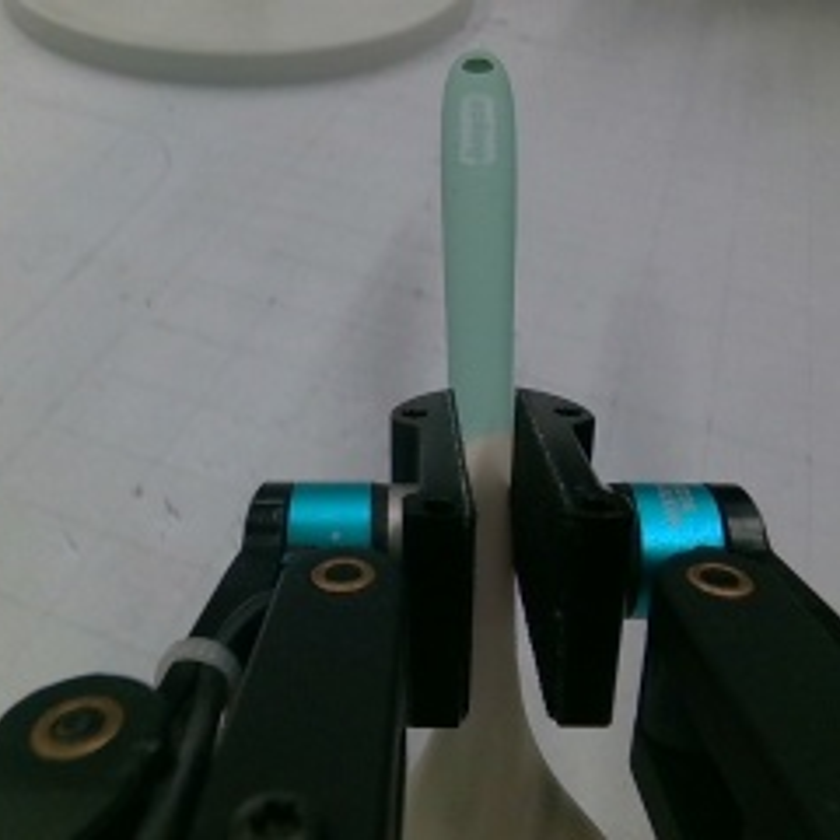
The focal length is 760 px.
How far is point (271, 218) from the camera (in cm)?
23.2
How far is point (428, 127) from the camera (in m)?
0.274
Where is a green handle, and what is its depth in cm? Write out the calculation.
Pixel: (477, 201)
Opposite edges: (446, 246), (512, 246)
Apparent size = 512 - 446 = 66 px
True size ≈ 1.0 cm
Distance from the camera = focal length × true size / apparent size = 760 × 1.0 / 66 = 11.5 cm
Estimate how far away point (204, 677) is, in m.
0.063
